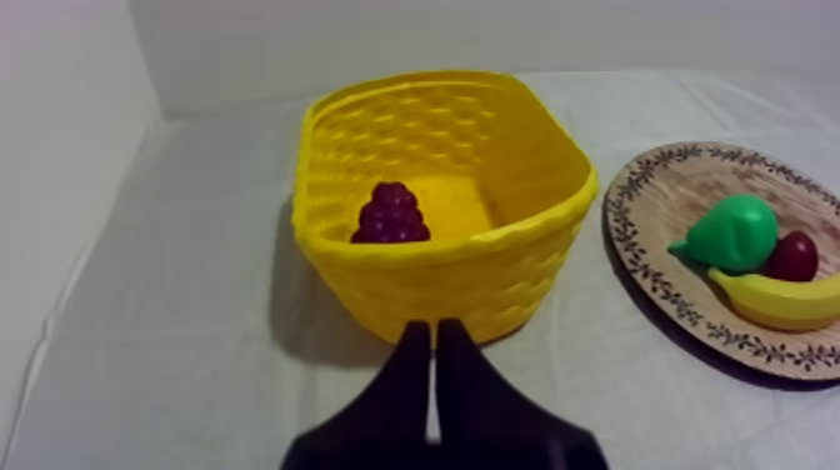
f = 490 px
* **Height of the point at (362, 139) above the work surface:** 6.0 cm
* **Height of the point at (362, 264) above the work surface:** 10.4 cm
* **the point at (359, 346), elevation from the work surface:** 0.0 cm
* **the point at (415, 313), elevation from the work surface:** 5.8 cm
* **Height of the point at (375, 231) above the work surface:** 5.7 cm
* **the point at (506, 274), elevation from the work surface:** 8.0 cm
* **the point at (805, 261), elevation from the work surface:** 3.9 cm
